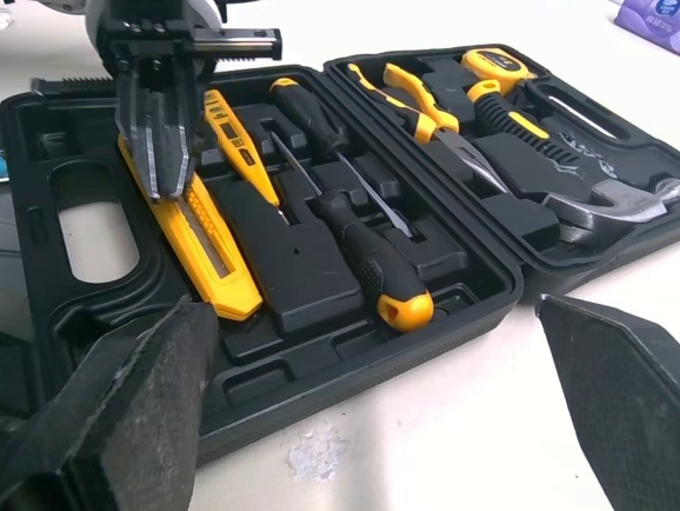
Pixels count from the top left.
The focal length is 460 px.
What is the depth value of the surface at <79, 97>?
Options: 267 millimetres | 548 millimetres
267 millimetres
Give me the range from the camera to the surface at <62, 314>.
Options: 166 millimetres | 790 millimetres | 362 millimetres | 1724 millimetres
166 millimetres
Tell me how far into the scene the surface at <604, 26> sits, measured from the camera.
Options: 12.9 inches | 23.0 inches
23.0 inches
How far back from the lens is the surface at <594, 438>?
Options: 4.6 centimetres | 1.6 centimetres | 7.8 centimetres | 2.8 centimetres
7.8 centimetres
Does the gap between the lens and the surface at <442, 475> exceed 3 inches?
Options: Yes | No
Yes
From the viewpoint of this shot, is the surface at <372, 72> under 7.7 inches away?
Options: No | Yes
No
